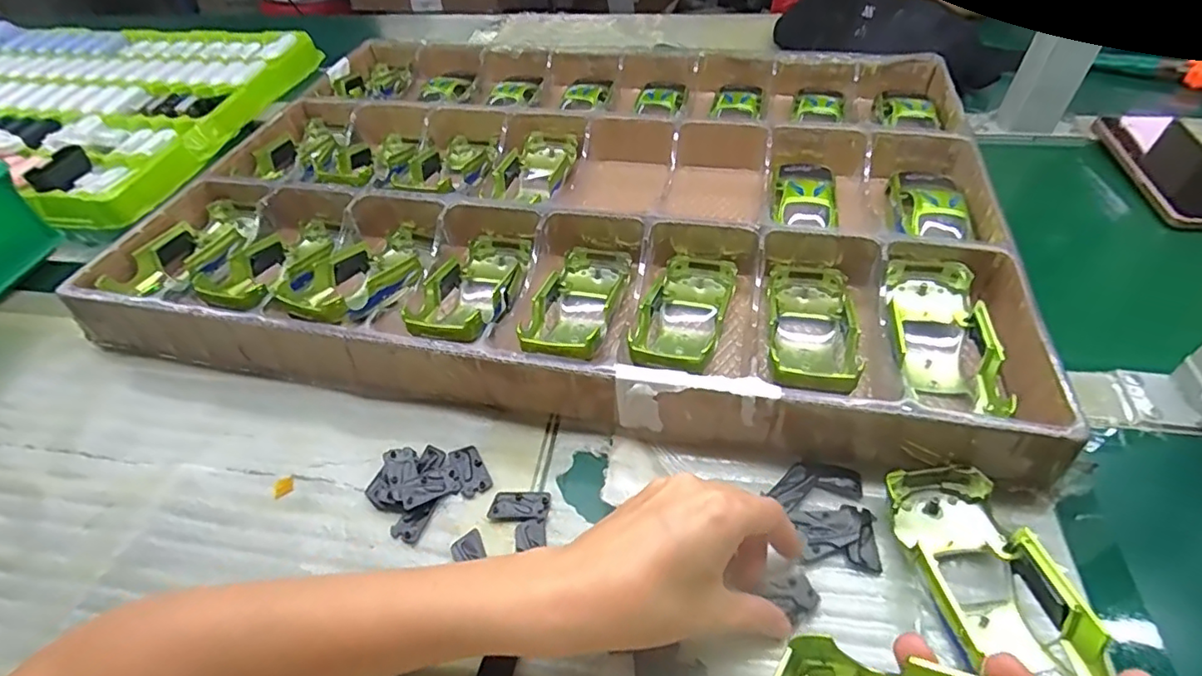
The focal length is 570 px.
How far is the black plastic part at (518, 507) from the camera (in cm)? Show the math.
Edges: (489, 507), (550, 507)
Actual size ~ 3.5 cm
Size in the image = 550 - 489 = 61 px
Distance from the camera = focal length * actual size / size in the image = 570 * 3.5 / 61 = 32.7 cm
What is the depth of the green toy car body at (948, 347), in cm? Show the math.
Edges: (936, 261), (979, 414)
Actual size ~ 10.0 cm
Size in the image = sqrt((979 - 936)**2 + (414 - 261)**2) = 159 px
Distance from the camera = focal length * actual size / size in the image = 570 * 10.0 / 159 = 35.8 cm
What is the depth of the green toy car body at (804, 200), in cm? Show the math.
Edges: (772, 206), (836, 206)
Actual size ~ 5.2 cm
Size in the image = 836 - 772 = 64 px
Distance from the camera = focal length * actual size / size in the image = 570 * 5.2 / 64 = 46.3 cm
